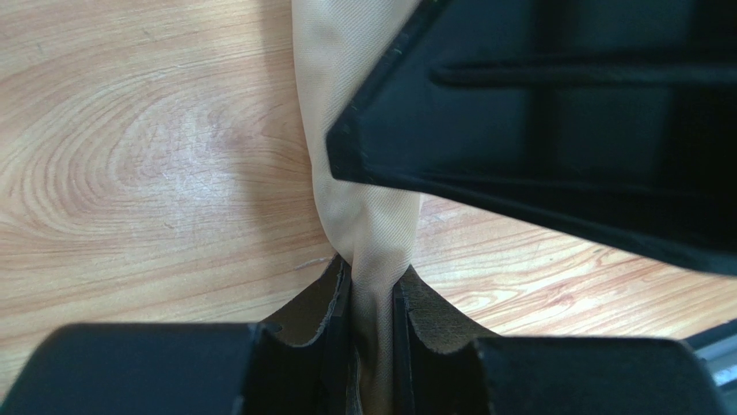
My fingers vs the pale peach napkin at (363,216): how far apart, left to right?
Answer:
Left 0.1 inches.
